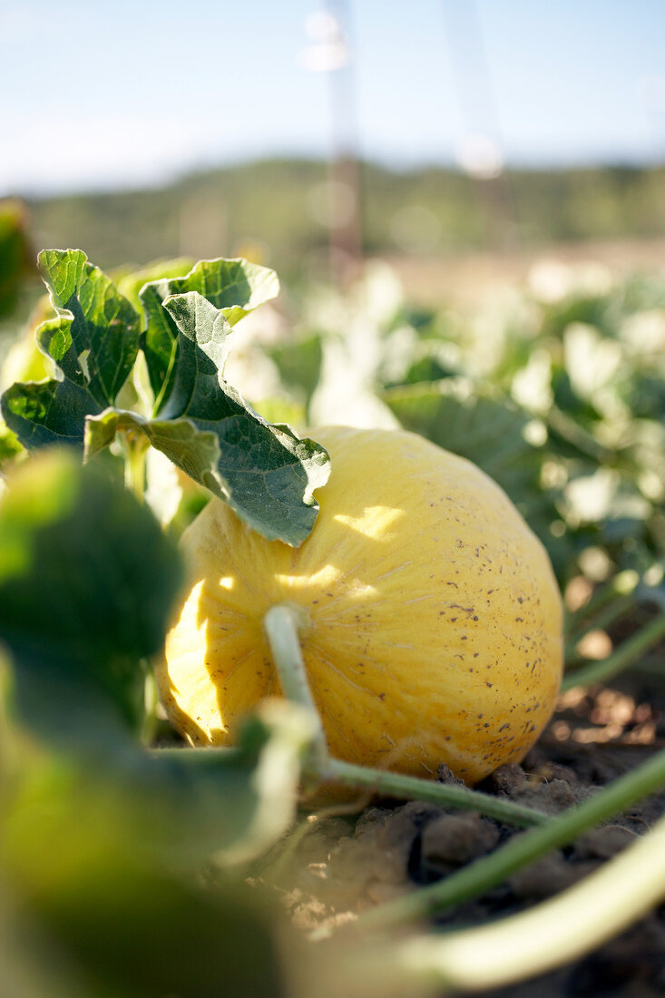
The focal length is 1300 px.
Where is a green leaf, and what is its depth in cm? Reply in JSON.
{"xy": [226, 433], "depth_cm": 60.6}
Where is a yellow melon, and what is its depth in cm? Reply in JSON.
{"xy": [378, 612], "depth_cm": 58.2}
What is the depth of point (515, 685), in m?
0.61
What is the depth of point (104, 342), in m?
0.63
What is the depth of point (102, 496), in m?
0.47
